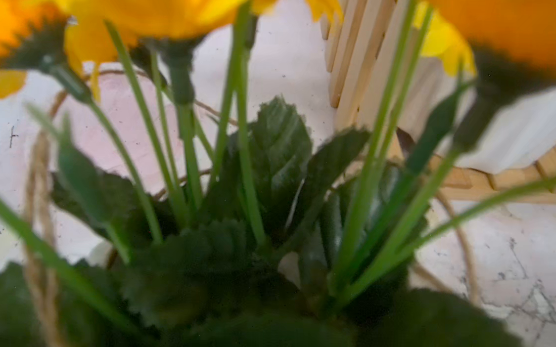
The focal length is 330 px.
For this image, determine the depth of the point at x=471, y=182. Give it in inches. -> The camera is 7.3 inches from the point at x=471, y=182.
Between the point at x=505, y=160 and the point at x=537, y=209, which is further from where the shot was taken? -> The point at x=537, y=209 is farther.
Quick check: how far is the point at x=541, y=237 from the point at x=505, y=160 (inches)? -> Just about 2.1 inches.
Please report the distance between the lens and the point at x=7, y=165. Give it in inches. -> About 7.6 inches from the camera.
